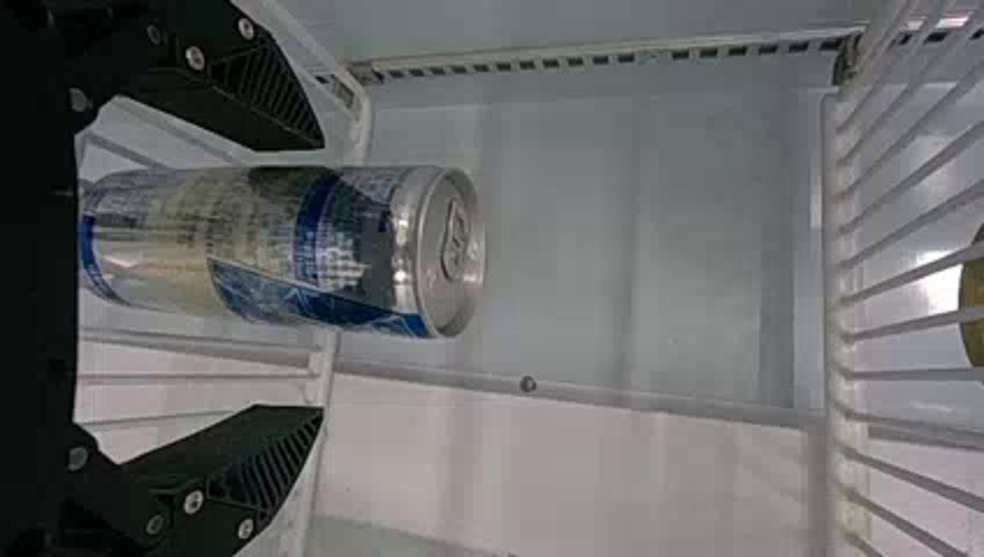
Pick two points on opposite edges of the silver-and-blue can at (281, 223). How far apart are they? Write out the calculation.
Physical span ~ 4.8 cm
Edge pixels: (281, 165), (281, 323)
Apparent span = 323 - 165 = 158 px
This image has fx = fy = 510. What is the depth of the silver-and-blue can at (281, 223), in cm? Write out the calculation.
Distance from the camera = focal length * physical span / apparent span = 510 * 4.8 / 158 = 15.5 cm
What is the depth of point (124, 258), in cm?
16.0
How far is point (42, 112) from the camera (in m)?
0.077
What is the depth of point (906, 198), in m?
0.250
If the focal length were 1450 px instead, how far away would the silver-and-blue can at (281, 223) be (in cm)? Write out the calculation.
Distance from the camera = focal length * physical span / apparent span = 1450 * 4.8 / 158 = 44.1 cm
